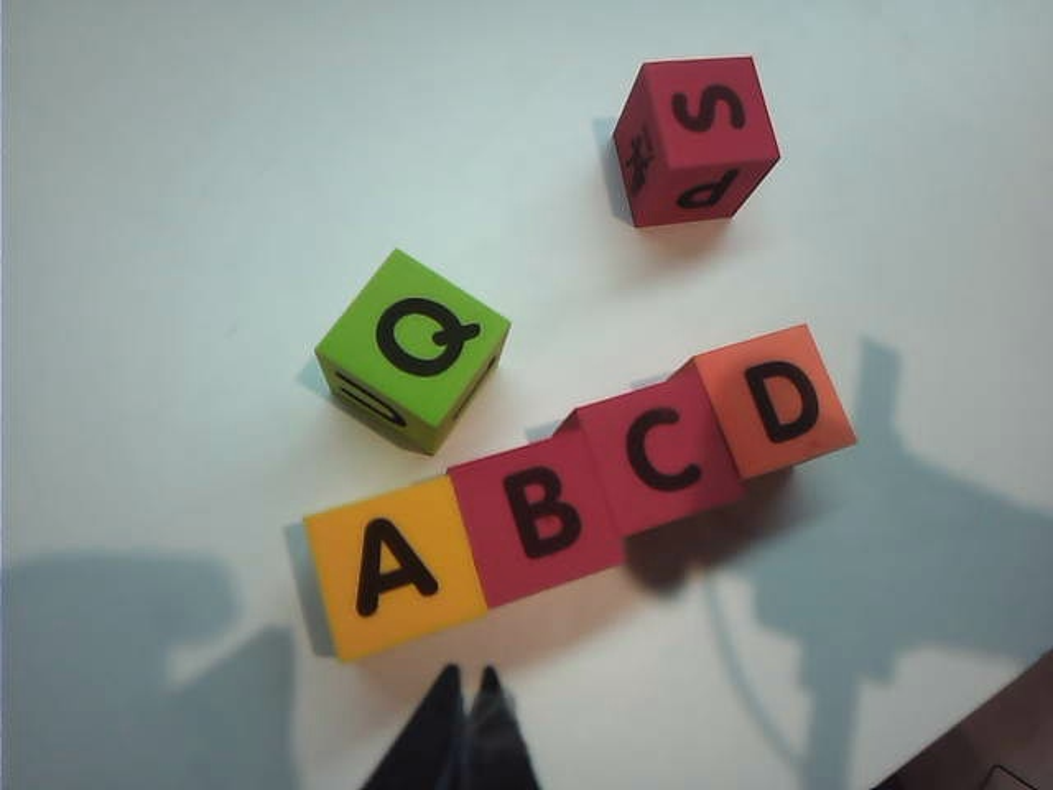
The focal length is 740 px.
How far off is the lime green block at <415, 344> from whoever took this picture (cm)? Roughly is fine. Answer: Roughly 27 centimetres
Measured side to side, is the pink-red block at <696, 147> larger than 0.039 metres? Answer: Yep
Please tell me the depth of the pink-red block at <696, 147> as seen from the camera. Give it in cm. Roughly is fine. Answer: Roughly 31 centimetres
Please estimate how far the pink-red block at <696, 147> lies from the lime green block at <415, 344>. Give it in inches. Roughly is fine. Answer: Roughly 6 inches
